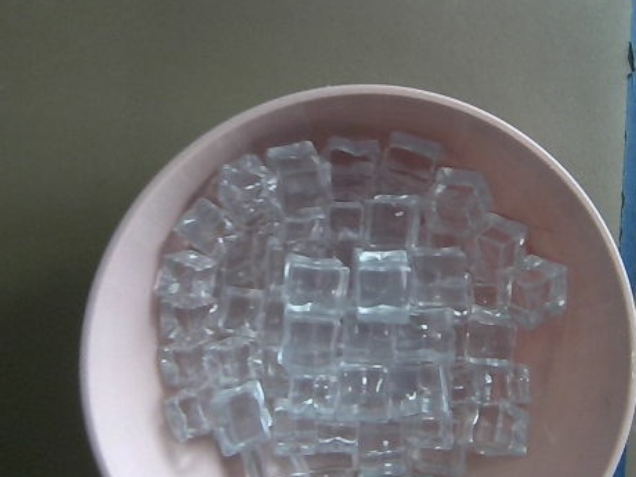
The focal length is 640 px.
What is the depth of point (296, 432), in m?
0.275
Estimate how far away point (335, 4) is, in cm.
32.1
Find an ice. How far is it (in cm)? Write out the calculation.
Location: (239, 412)
Opposite edges: (231, 388), (249, 447)
Span in the image = √((249 - 231)² + (447 - 388)²) = 62 px
True span ≈ 2.7 cm
Depth = focal length · true span / span in the image = 640 · 2.7 / 62 = 27.9 cm
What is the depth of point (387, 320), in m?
0.269
